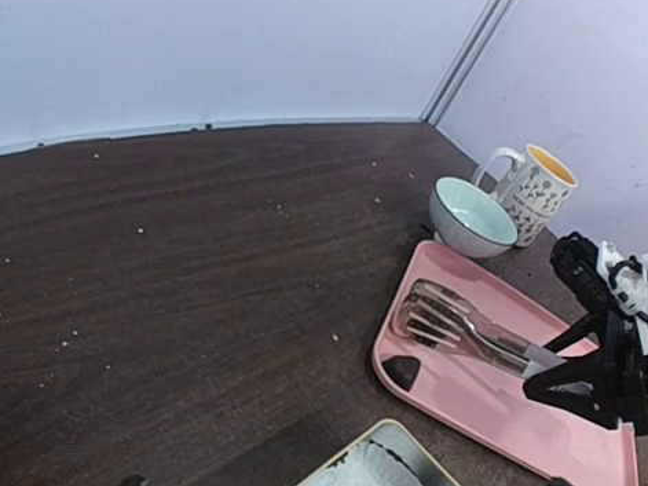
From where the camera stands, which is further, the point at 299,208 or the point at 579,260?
the point at 299,208

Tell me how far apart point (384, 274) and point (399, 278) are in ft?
0.06

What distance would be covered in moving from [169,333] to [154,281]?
4.7 cm

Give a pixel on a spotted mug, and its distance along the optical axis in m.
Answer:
(531, 192), 0.546 m

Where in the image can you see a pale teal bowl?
(471, 215)

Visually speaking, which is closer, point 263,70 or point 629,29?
point 263,70

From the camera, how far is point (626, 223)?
0.66 meters

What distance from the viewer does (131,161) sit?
0.41 metres

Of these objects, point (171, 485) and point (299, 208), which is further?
point (299, 208)

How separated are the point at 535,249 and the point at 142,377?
557mm

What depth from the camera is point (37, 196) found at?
337 mm

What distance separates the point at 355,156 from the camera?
600mm

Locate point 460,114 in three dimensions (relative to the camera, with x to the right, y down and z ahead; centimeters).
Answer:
(26.1, -25.0, 85.0)

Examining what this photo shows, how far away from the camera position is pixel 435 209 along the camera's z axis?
480 millimetres

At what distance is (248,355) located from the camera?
0.31 metres

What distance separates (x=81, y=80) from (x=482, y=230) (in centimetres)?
47.0

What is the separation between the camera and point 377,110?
0.77 metres

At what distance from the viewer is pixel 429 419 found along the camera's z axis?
1.082ft

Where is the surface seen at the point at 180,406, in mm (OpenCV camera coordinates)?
(-89, 99, 264)
